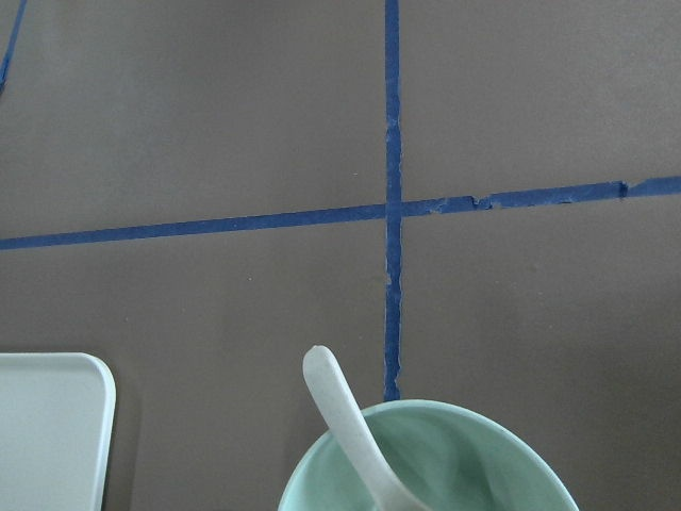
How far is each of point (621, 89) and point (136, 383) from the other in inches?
14.19

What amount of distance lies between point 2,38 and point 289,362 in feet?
1.585

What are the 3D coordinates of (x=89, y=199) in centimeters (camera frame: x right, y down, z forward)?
(-20.8, -4.5, 40.5)

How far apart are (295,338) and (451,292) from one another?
0.101 metres

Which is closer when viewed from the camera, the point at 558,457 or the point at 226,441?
the point at 558,457

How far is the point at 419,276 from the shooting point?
29.4cm

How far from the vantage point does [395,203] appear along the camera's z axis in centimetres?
31.1

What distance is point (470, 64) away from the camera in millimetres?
319

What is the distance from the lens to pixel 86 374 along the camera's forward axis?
35.5 cm

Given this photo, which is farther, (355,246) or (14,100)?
(14,100)

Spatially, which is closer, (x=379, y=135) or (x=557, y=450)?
(x=557, y=450)

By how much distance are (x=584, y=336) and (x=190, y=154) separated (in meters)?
0.298

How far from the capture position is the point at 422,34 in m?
0.338

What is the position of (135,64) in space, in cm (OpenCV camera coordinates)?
(-18.0, -16.6, 43.0)

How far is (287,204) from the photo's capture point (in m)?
0.339

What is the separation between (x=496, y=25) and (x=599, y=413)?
0.243m

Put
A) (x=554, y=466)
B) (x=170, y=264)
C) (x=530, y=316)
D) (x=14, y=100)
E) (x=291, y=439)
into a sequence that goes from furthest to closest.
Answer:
(x=14, y=100) > (x=170, y=264) > (x=291, y=439) > (x=530, y=316) > (x=554, y=466)

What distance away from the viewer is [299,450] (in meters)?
0.291

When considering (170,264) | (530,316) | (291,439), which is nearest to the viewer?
(530,316)

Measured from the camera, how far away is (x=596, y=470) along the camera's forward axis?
9.42 inches

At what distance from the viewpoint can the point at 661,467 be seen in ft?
0.757

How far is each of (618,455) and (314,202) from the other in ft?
0.730

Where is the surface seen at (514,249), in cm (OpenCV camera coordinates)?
(9.8, -0.2, 28.0)
